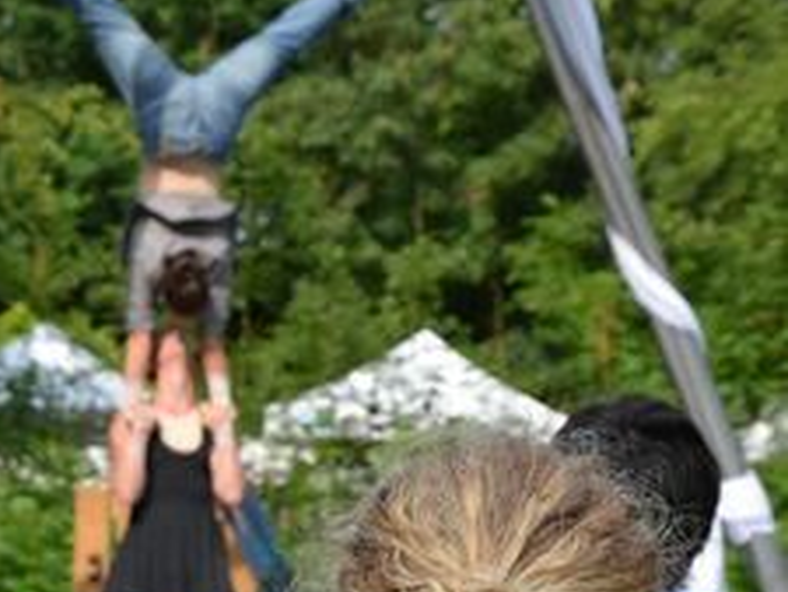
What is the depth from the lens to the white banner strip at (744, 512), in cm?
723.8
